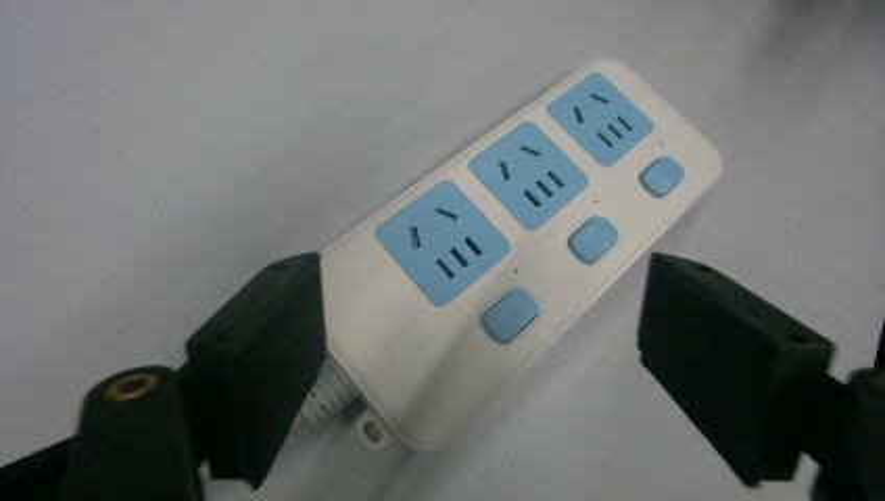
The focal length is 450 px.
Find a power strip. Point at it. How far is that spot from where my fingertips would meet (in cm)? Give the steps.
Where the fingertips would meet: at (481, 280), depth ~ 11.4 cm
Power strip: at (466, 276), depth ~ 15.1 cm
Ahead = object depth - fingertip depth = 15.1 - 11.4 = 3.7 cm
Right of the fingertips ~ -0.2 cm
Down from the fingertips ~ 0.1 cm
Distance = sqrt(ahead**2 + right**2 + down**2) = sqrt(3.7**2 + (-0.2)**2 + 0.1**2) = 3.7 cm
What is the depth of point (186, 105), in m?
0.19
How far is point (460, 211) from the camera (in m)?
0.16
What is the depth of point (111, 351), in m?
0.16
